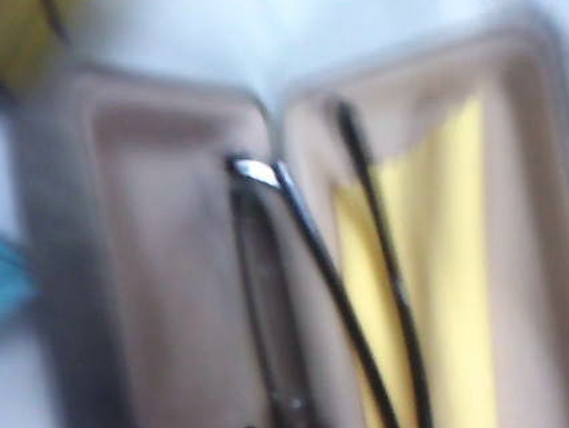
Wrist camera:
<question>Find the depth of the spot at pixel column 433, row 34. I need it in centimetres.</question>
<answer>Its depth is about 15.9 cm.</answer>
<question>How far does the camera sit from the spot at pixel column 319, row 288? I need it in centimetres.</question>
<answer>The spot at pixel column 319, row 288 sits about 14.0 cm away.</answer>
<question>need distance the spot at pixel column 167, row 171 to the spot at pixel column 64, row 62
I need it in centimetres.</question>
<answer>Looks like 3.4 cm.</answer>
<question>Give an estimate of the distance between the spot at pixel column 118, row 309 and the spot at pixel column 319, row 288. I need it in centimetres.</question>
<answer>Close to 4.5 cm.</answer>
